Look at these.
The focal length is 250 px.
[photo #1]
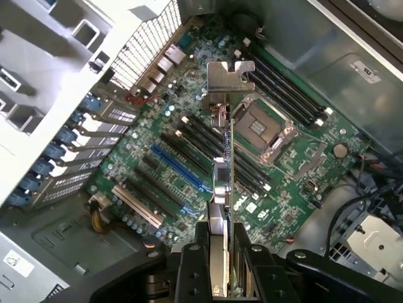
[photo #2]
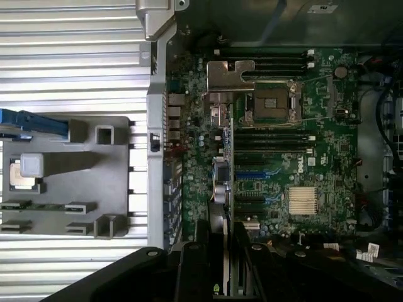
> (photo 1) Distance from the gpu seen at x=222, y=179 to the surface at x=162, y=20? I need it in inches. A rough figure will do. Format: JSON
{"estimate_in": 8}
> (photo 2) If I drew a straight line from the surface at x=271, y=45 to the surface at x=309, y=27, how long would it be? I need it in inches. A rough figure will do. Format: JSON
{"estimate_in": 3}
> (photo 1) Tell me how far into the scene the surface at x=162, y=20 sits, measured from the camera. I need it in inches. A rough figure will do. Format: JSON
{"estimate_in": 10}
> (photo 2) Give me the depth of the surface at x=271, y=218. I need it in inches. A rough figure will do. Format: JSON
{"estimate_in": 16}
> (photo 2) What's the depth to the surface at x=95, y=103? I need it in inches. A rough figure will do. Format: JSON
{"estimate_in": 17}
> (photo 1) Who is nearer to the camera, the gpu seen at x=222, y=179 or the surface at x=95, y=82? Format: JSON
{"estimate": "gpu seen at x=222, y=179"}
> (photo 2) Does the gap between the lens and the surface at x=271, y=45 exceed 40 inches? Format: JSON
{"estimate": false}
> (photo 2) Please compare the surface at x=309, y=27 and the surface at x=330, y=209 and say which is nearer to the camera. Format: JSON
{"estimate": "surface at x=309, y=27"}
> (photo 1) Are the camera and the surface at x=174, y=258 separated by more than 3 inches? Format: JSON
{"estimate": true}
